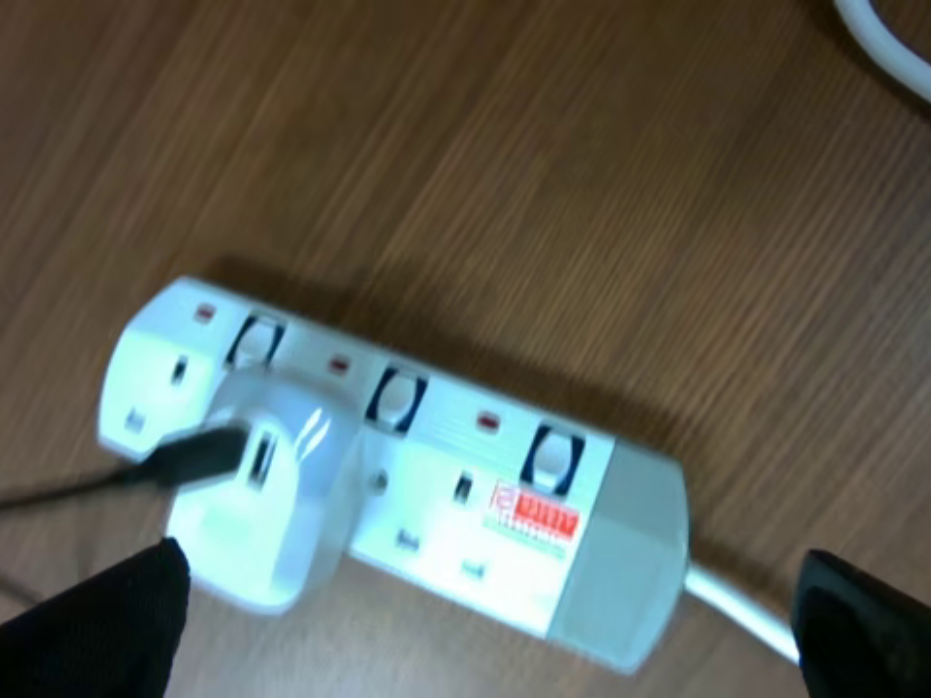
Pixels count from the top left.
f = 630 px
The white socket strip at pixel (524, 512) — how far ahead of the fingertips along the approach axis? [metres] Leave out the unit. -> 0.085
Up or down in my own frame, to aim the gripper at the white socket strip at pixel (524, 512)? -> down
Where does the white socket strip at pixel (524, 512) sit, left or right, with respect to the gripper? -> right
